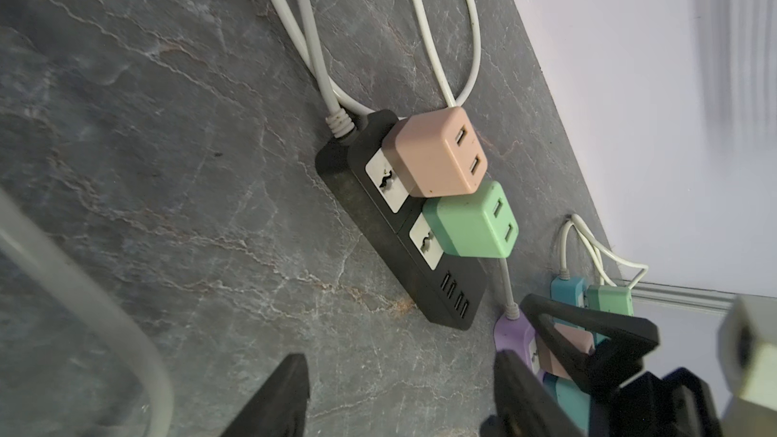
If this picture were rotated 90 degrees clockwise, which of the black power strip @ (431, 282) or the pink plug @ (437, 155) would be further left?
the black power strip
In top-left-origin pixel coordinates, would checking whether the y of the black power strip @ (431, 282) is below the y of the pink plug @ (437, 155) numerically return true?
no
